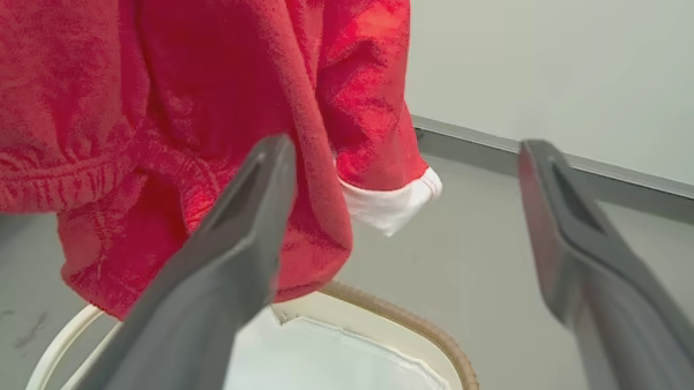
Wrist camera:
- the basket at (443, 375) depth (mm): 449
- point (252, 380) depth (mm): 519
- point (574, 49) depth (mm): 598
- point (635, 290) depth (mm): 73
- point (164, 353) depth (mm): 73
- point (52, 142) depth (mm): 148
